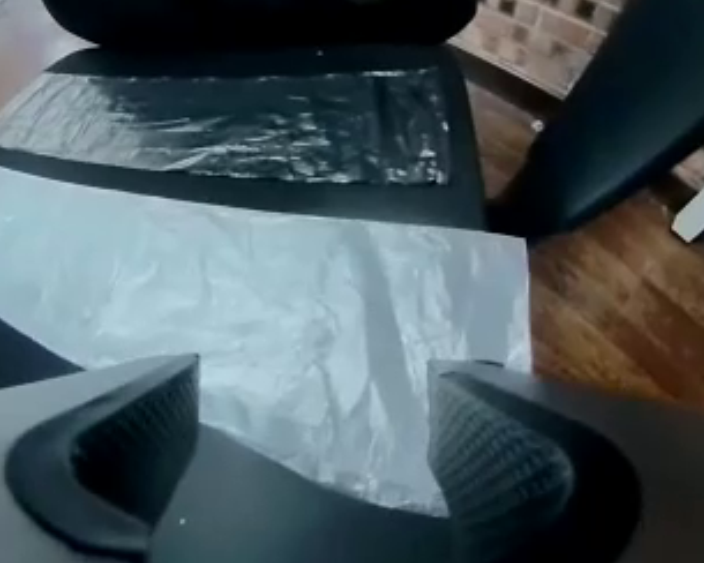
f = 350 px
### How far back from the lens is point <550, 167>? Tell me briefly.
0.156 m, roughly.

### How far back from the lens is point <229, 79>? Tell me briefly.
0.244 m, roughly.

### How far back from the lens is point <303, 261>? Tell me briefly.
0.168 m, roughly.

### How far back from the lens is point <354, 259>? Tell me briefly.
0.167 m, roughly.

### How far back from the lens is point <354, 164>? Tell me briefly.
0.194 m, roughly.

